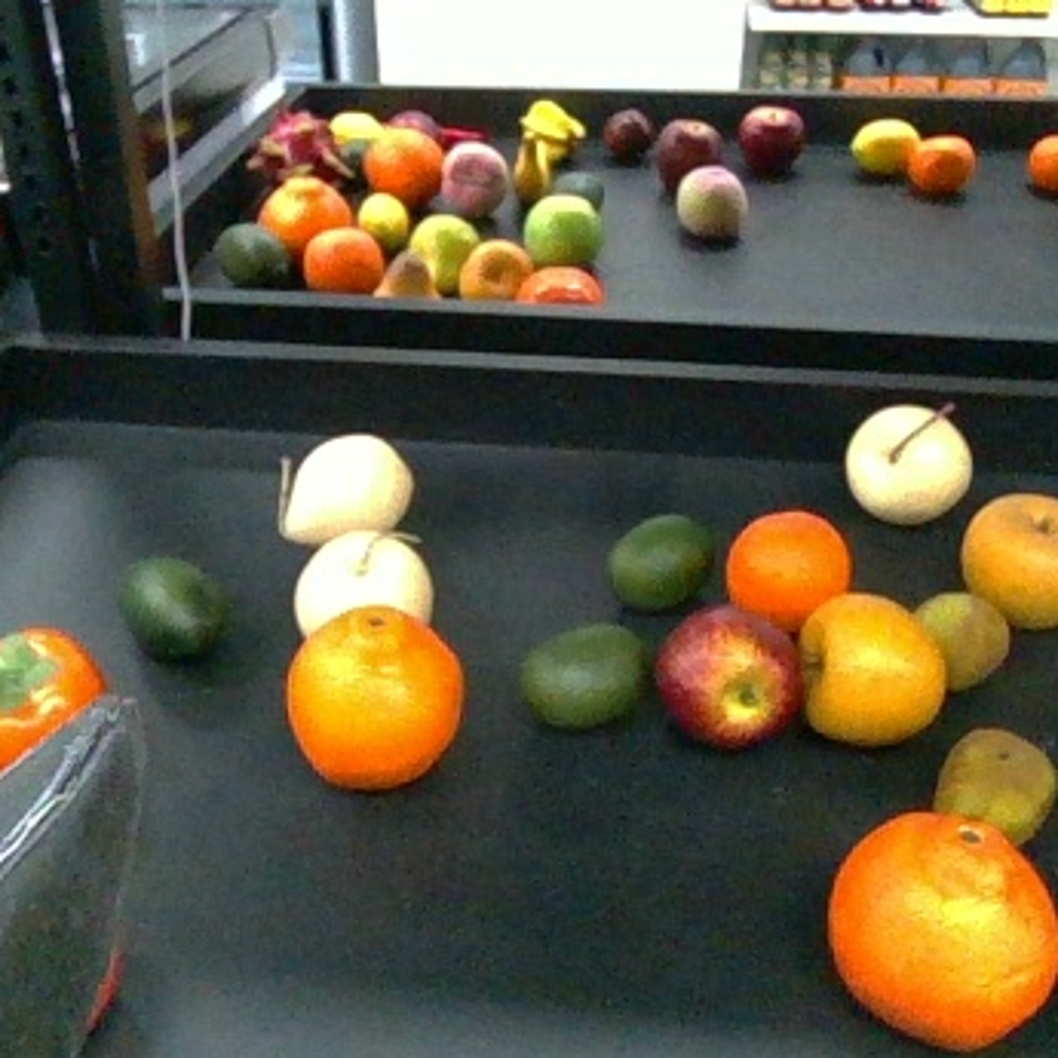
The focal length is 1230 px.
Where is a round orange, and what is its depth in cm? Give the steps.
Location: (949, 927)
Edge pixels: (866, 1010), (1022, 854)
Size in pixels = √((1022 - 866)² + (1010 - 854)²) = 221 px
Real size ≈ 9.6 cm
Depth = focal length × real size / size in pixels = 1230 × 9.6 / 221 = 53.4 cm
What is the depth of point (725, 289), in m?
1.342
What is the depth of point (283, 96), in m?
1.781
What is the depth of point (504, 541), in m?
0.880
